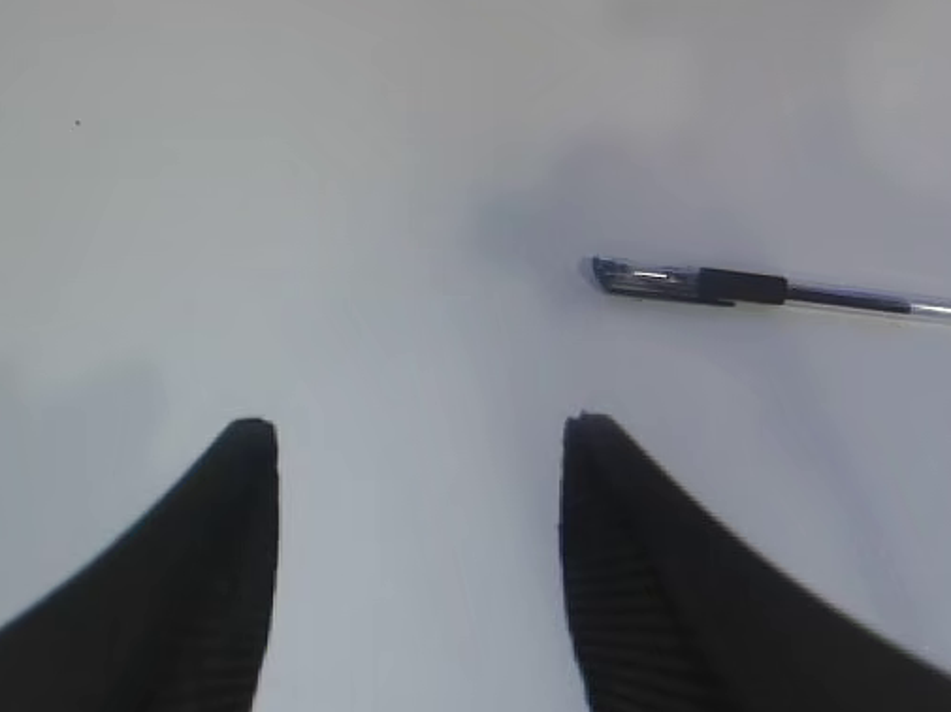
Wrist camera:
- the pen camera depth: 13 in.
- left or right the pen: Right.
